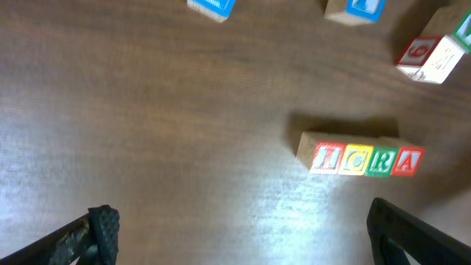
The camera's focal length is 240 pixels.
how much to nudge the hand left or right for the cube seen at x=450, y=21
right 7.3 inches

what sideways move puts the gripper in line with the block seen at x=432, y=55?
right 6.7 inches

Depth estimate for the cube seen at x=450, y=21, please.
8.1 inches

